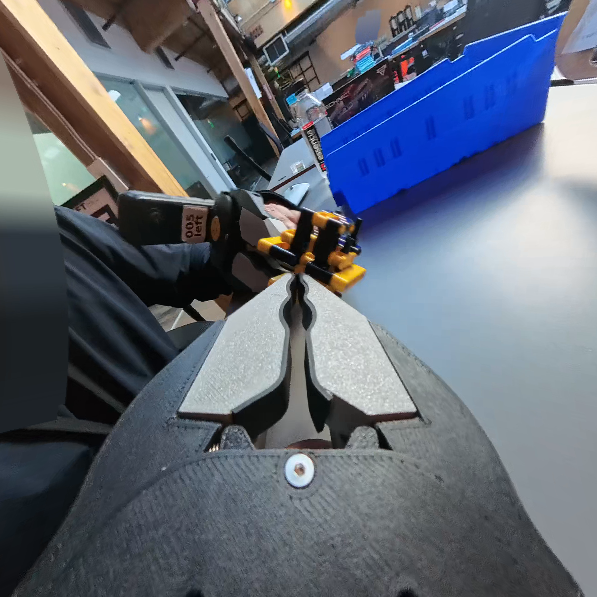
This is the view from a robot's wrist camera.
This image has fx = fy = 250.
Seen from the camera, pixel (132, 252) lies at a depth of 39.1cm.
Seen from the camera, pixel (418, 195) lies at a depth of 35.4cm.
Seen from the camera, pixel (82, 258) lies at a depth of 33.6cm.
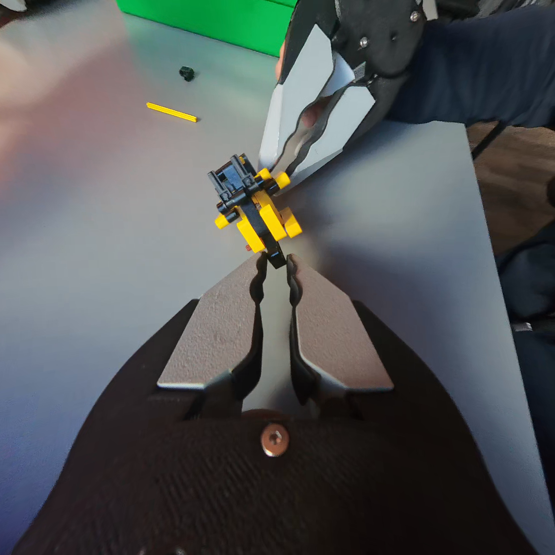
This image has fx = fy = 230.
Seen from the camera, pixel (120, 40) lies at a depth of 29.7cm.
Seen from the camera, pixel (437, 295) lies at a depth of 18.4cm.
Seen from the camera, pixel (409, 159) lies at a depth of 24.8cm.
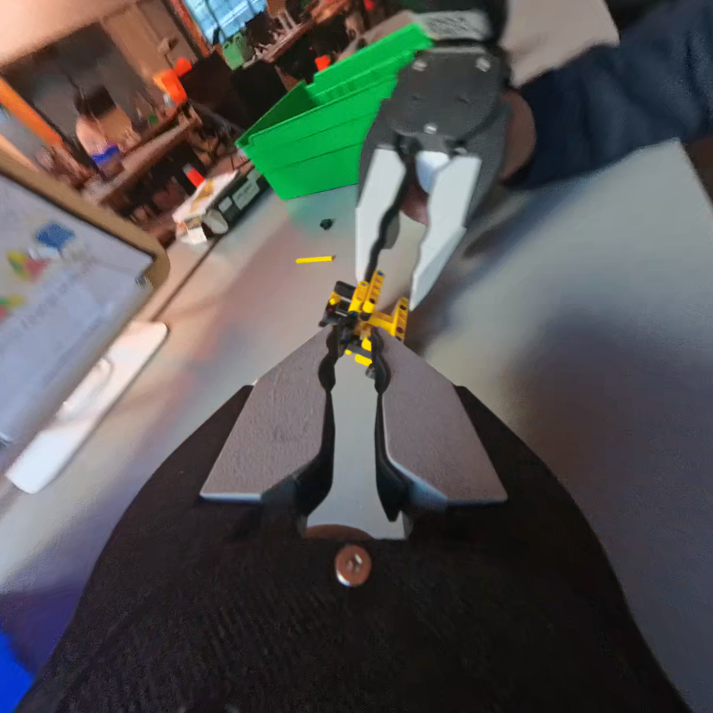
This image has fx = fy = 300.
Seen from the camera, pixel (194, 677) lies at a depth of 3.9cm.
Seen from the camera, pixel (278, 2) lies at a depth of 257.5cm.
Seen from the camera, pixel (154, 206) lies at a depth of 409.6cm.
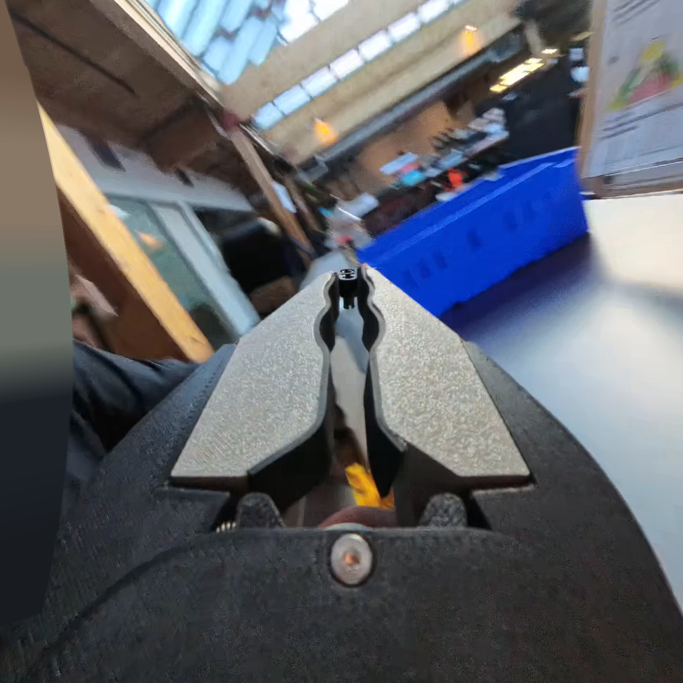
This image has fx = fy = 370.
Seen from the camera, pixel (123, 328) lies at a depth of 107.8cm.
Seen from the camera, pixel (227, 257) lies at a depth of 24.9cm.
Seen from the camera, pixel (417, 412) lies at a depth of 7.8cm.
